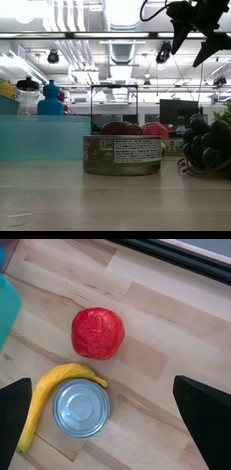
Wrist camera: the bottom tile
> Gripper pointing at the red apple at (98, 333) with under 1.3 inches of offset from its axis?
yes
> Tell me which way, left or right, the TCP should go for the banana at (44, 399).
Hmm, left.
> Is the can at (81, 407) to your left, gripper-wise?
yes
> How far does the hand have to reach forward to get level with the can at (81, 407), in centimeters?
It's 16.8 centimeters.
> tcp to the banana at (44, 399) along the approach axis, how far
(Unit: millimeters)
Around 188 millimeters to go.
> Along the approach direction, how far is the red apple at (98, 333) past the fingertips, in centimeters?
Estimated 17.3 centimeters.
